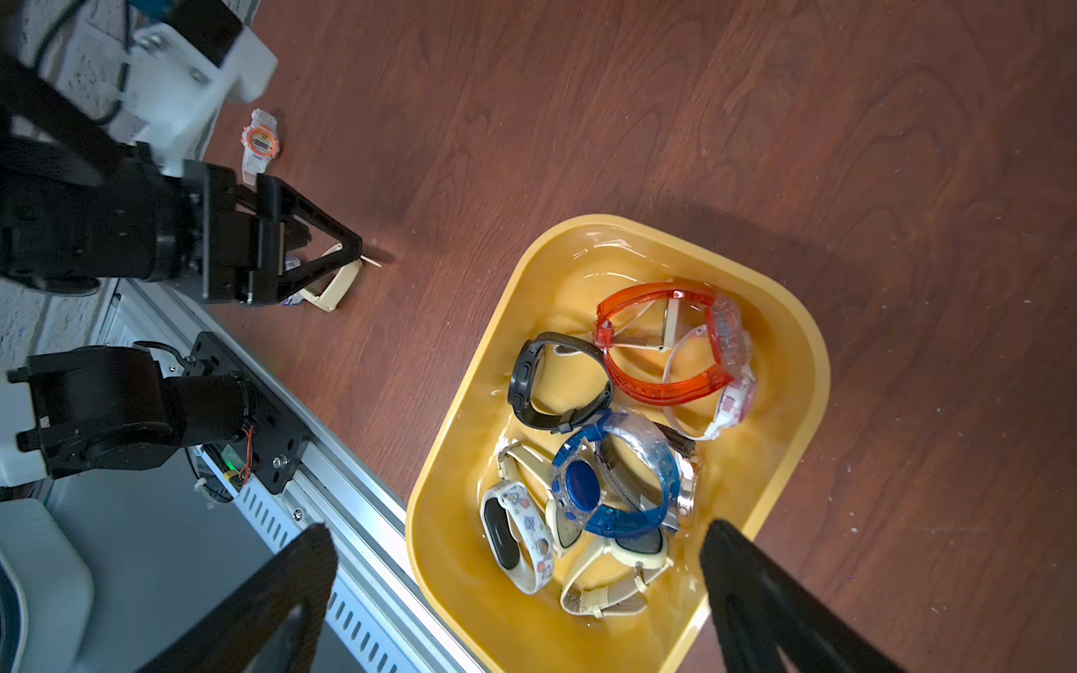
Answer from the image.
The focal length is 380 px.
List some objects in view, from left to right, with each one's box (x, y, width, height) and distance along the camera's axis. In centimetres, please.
1. white orange watch: [241, 109, 39, 77], 39.7 cm
2. yellow plastic tray: [406, 215, 424, 458], 26.1 cm
3. cream strap watch: [481, 465, 73, 130], 26.7 cm
4. cream strap watch: [498, 442, 84, 114], 24.6 cm
5. black wristband: [508, 332, 105, 102], 24.4 cm
6. blue transparent watch: [550, 410, 130, 127], 23.8 cm
7. cream strap watch: [560, 529, 113, 89], 22.0 cm
8. red transparent watch: [594, 281, 139, 126], 21.5 cm
9. cream strap watch: [662, 326, 95, 115], 21.1 cm

